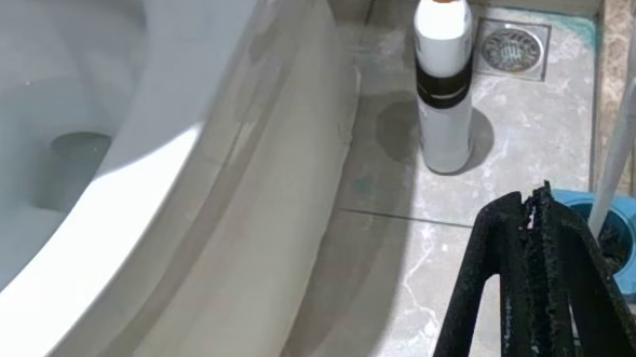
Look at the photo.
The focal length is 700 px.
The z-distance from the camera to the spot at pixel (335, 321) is 74.2 centimeters.
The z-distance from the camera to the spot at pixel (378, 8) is 95.9 centimeters.
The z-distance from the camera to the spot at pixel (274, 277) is 72.2 centimeters.
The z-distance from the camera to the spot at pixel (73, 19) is 60.7 centimeters.
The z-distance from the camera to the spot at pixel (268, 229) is 69.0 centimeters.
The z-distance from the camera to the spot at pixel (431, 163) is 80.3 centimeters.
